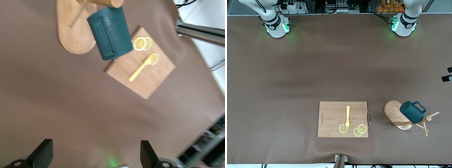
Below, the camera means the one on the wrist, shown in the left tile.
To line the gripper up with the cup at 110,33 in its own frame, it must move 6.6 inches up.
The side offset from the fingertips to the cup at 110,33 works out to 0.7 inches right.
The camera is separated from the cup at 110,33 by 11.6 inches.
